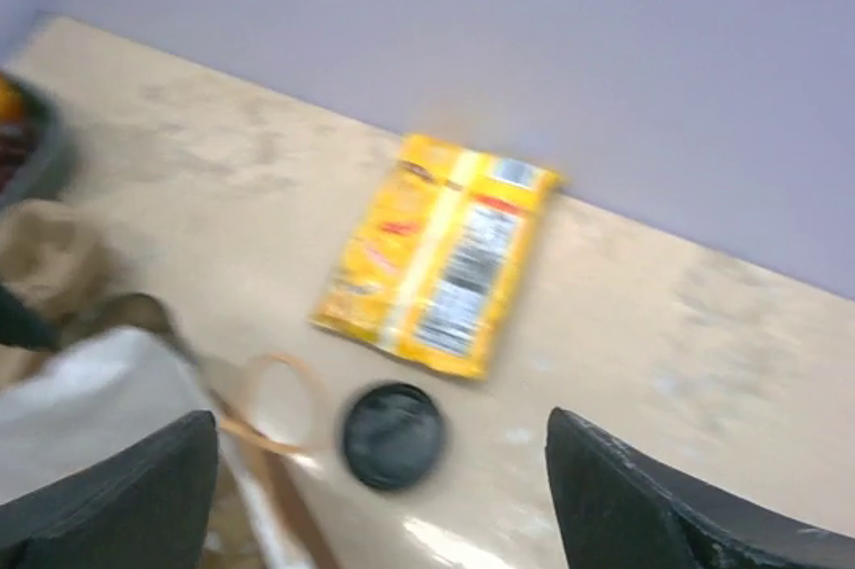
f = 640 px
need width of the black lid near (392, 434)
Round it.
10 cm
